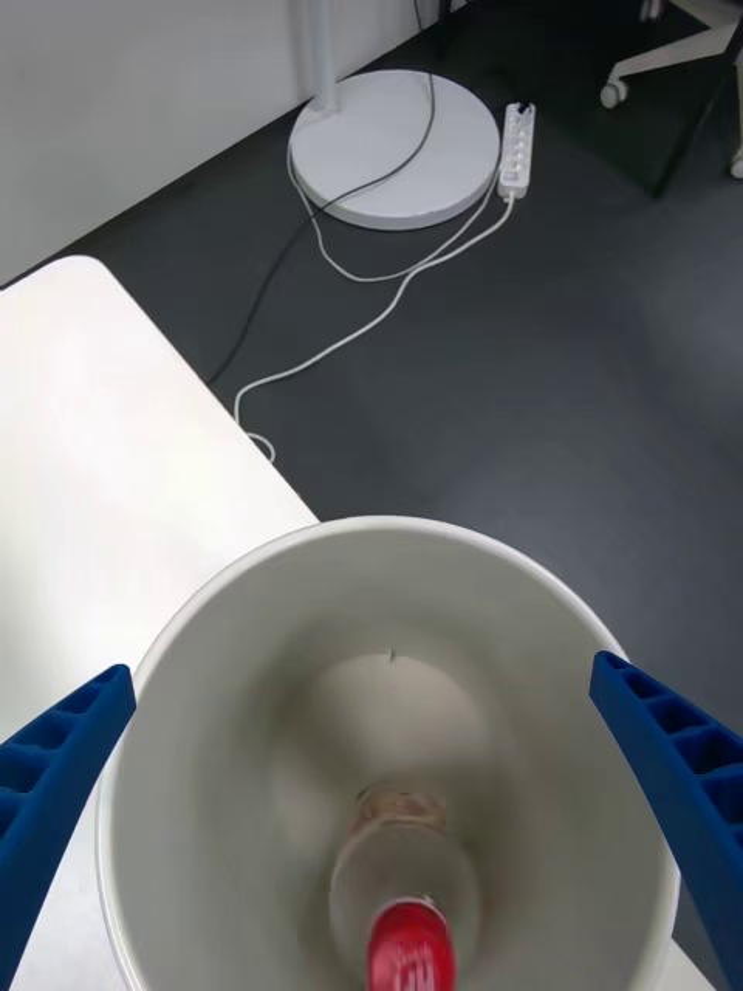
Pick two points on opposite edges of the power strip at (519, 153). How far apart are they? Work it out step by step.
Real size ≈ 7.8 cm
Opposite edges: (501, 152), (531, 155)
Size in the image = √((531 − 501)² + (155 − 152)²) = 30 px
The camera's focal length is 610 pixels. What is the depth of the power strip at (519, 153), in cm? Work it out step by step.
Depth = focal length × real size / size in the image = 610 × 7.8 / 30 = 158.6 cm
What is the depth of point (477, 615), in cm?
31.7
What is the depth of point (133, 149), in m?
1.55
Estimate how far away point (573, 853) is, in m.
0.27
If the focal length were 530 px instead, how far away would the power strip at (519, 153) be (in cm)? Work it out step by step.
Depth = focal length × real size / size in the image = 530 × 7.8 / 30 = 137.8 cm
